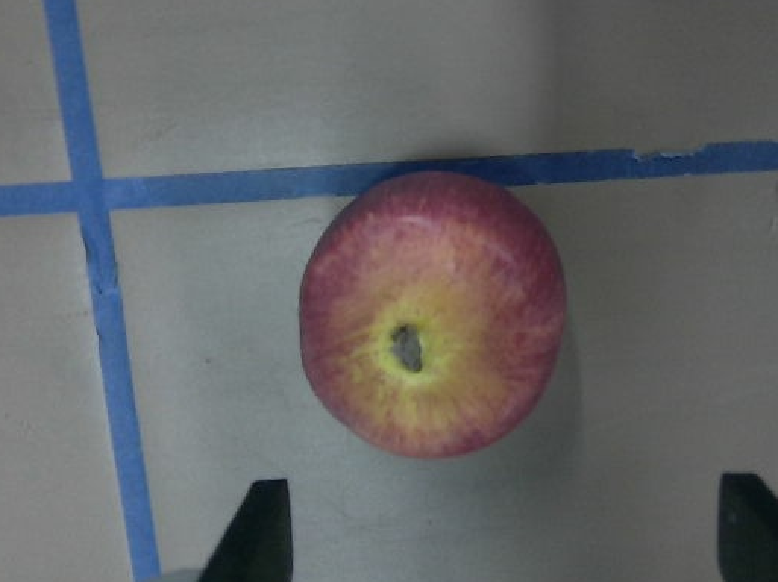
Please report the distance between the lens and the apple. From the look of it, the apple is 0.175 m from the camera.
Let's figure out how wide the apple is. The apple measures 0.068 m across.
